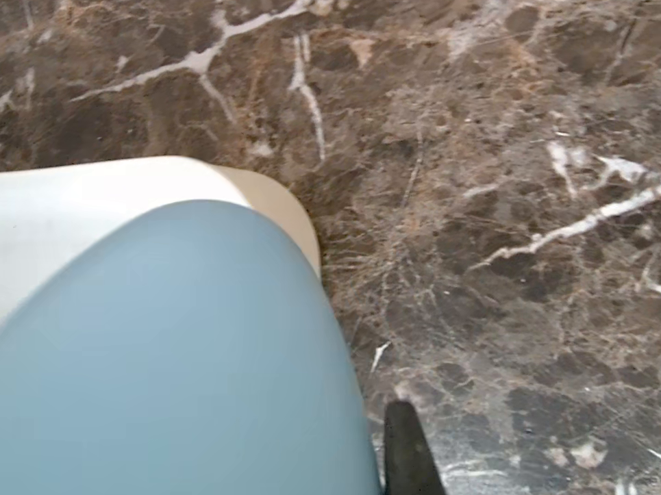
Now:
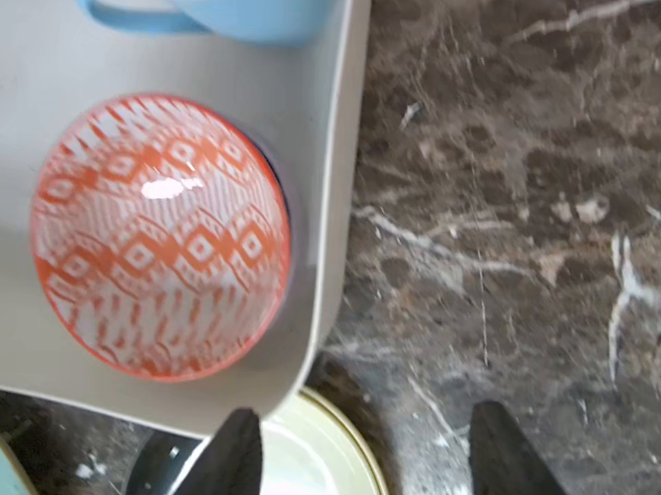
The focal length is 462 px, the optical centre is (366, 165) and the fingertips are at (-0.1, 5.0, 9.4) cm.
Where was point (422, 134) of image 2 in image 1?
[395, 376]
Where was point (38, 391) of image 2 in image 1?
out of view
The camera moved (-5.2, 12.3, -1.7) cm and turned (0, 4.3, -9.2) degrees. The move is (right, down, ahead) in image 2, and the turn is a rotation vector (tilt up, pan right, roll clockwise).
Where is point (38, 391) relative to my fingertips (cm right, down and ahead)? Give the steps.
In image 1: out of view, so can't triangulate
Depth by eye ≈ 21.5 cm
Right of the camera ≈ -15.3 cm
Down from the camera ≈ 9.9 cm
Offset = (right, down, depth) − fingertips = (-15.3, 9.9, 21.5) − (-0.1, 5.0, 9.4) = (-15.2, 4.9, 12.1) cm
Between the fingers? no
